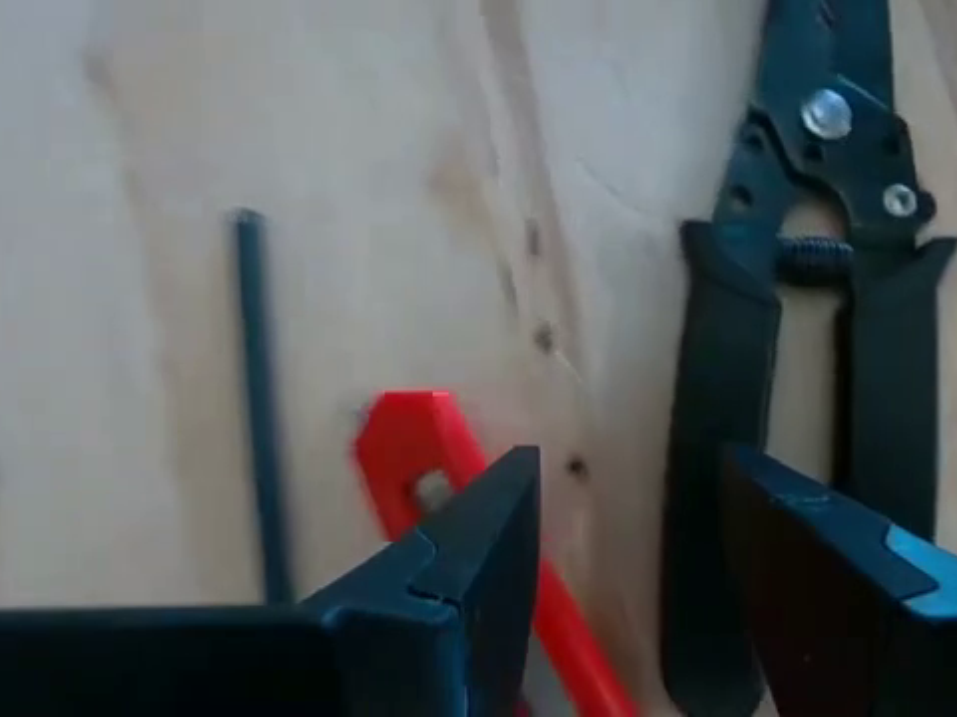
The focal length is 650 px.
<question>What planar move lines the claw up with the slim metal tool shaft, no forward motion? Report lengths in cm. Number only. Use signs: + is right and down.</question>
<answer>(-8.2, -3.5)</answer>
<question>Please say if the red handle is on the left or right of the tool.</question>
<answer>left</answer>
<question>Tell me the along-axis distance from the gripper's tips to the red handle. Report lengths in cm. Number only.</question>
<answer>1.5</answer>
